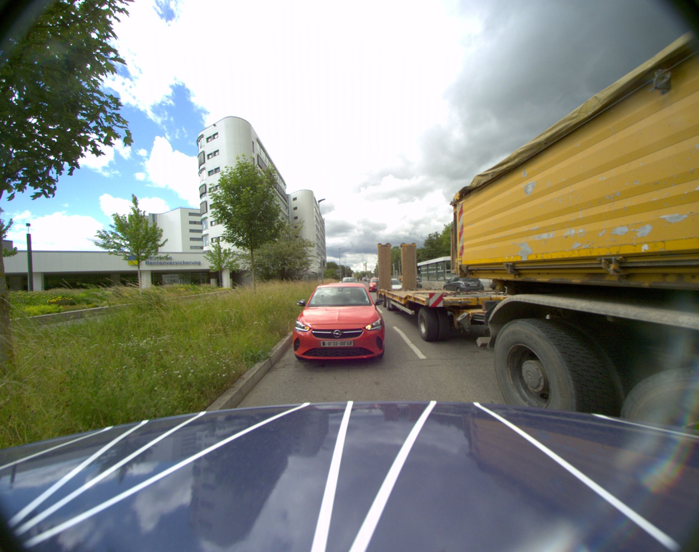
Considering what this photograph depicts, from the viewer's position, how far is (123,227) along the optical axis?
16.0 m

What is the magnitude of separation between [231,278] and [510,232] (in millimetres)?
42250

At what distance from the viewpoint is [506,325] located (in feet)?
9.04

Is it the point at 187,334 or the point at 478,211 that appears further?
the point at 187,334

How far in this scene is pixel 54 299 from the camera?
459 inches

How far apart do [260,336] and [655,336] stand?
5.59 meters

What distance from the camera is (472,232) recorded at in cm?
309

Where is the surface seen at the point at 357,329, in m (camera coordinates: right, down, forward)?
(0.11, 0.87, 4.21)

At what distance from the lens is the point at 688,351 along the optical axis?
1247mm

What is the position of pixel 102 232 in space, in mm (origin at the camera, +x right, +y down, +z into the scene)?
(-14960, -2775, 14781)

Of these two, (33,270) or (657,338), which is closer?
(657,338)

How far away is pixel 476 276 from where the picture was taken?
3069 millimetres

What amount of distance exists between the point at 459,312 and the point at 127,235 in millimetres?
18657

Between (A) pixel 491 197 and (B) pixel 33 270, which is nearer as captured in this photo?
(A) pixel 491 197

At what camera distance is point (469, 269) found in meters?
3.16

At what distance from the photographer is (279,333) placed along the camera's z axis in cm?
599

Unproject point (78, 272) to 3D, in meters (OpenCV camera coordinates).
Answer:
(-35.15, -0.77, 31.68)

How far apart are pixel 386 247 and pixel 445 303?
9.17m

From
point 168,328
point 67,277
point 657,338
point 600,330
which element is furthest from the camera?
point 67,277

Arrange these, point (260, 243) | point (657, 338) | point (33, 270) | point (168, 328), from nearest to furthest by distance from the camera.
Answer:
point (657, 338) → point (168, 328) → point (260, 243) → point (33, 270)

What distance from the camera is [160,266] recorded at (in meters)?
33.6

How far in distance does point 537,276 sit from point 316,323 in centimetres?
329

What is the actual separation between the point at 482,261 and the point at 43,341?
7981mm
